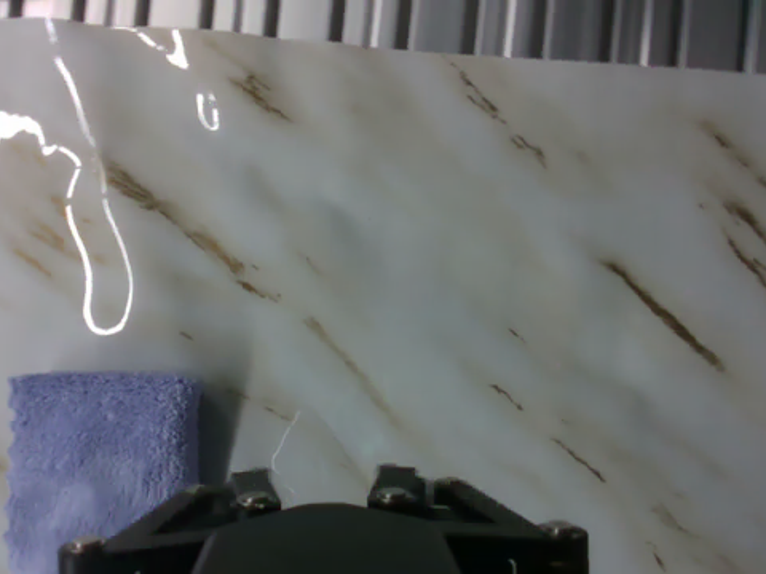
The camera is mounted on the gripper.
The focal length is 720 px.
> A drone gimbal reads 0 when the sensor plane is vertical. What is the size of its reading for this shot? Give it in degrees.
About 88 degrees
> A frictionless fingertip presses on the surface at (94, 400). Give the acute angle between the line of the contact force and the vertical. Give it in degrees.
About 8 degrees
